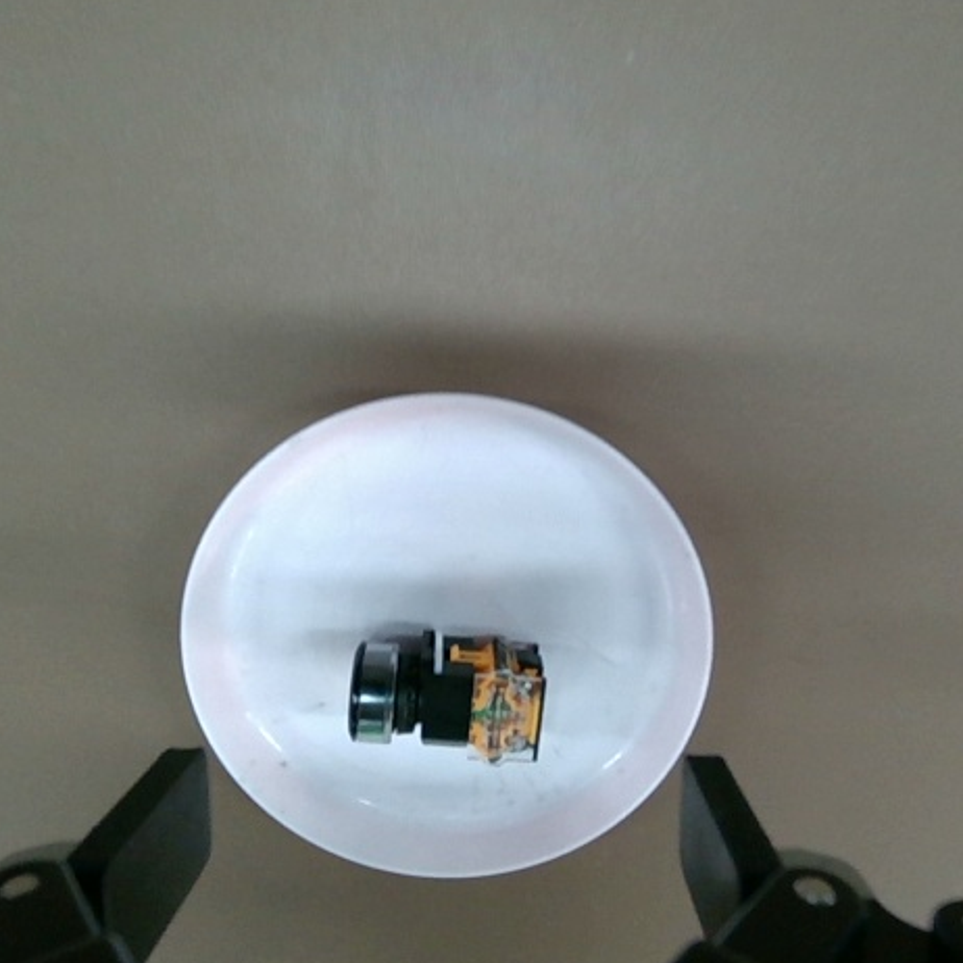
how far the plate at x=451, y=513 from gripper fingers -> 13.2cm
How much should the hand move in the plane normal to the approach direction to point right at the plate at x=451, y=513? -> left 0.7cm; up 3.4cm
